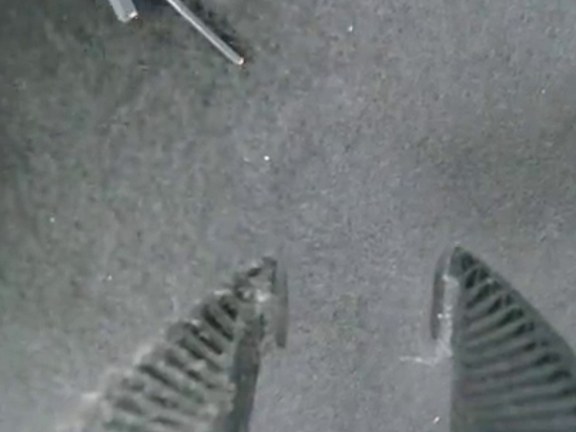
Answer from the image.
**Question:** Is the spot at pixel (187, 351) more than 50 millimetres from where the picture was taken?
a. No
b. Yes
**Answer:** b

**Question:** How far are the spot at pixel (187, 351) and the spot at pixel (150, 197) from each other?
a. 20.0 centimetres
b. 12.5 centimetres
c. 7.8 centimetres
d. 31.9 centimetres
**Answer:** c

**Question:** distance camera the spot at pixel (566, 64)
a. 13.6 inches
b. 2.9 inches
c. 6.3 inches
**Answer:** c

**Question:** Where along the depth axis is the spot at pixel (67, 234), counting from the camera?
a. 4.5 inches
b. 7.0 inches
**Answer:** b

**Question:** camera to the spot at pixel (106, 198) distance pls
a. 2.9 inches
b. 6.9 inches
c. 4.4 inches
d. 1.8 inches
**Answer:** b

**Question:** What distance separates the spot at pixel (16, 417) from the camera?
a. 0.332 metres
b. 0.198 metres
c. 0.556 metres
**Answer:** b

